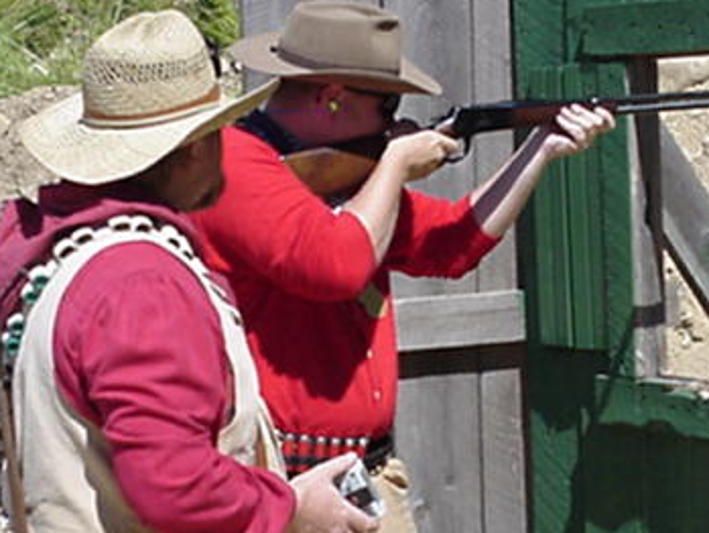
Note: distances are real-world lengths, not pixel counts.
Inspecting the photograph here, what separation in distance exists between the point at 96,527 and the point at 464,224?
5.08 ft

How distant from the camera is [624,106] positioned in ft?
14.7

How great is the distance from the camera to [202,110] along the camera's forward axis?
11.1 ft

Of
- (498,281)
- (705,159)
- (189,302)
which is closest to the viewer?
(189,302)

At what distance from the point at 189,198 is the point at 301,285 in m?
0.74

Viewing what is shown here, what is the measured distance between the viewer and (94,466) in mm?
3256

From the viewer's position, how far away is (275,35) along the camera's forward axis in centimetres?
464

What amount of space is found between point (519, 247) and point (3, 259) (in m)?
1.96

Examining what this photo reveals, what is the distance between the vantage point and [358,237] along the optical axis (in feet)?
13.6

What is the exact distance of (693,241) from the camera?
505 centimetres

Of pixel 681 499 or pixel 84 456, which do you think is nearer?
pixel 84 456

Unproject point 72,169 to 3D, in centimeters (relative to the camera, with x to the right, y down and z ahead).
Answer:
(-44, -15, 332)

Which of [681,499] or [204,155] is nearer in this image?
[204,155]

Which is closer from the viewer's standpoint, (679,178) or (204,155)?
(204,155)

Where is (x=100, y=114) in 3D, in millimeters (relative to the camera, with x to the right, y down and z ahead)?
(-411, -245, 3408)

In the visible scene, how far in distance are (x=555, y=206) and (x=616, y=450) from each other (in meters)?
0.59

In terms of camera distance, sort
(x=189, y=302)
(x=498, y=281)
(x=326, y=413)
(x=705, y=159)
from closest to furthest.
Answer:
(x=189, y=302), (x=326, y=413), (x=498, y=281), (x=705, y=159)

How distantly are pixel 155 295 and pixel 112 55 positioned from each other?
463mm

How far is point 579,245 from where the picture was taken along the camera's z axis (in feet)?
15.8

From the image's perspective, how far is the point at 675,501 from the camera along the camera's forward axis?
4.68 metres

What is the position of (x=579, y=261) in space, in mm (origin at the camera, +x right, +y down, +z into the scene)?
(525, -12, 4833)

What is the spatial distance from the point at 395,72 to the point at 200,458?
148 cm

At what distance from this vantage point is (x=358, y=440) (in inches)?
171
